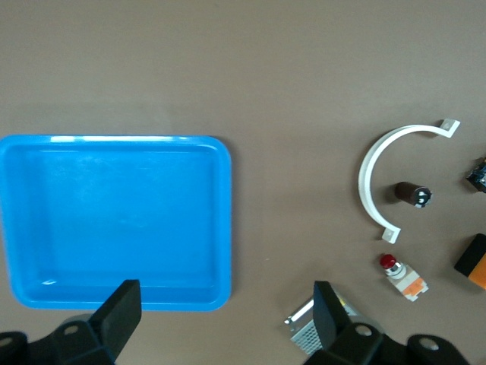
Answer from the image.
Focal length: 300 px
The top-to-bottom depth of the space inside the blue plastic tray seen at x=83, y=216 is 1.1 in.
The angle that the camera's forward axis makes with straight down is 10°.
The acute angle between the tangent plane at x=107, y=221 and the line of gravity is 90°.
